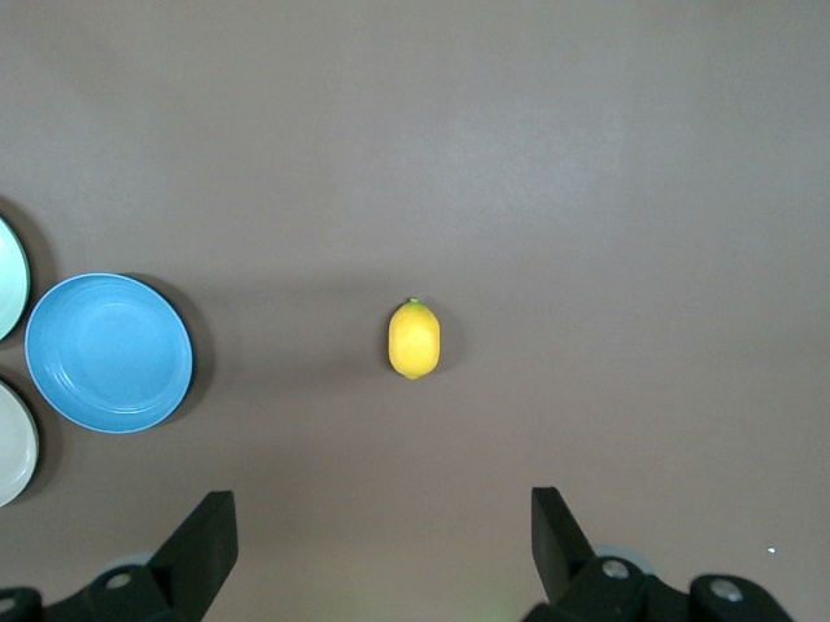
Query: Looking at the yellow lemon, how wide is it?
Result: 55 mm
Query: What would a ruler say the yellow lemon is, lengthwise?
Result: 92 mm
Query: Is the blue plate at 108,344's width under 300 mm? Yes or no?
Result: yes
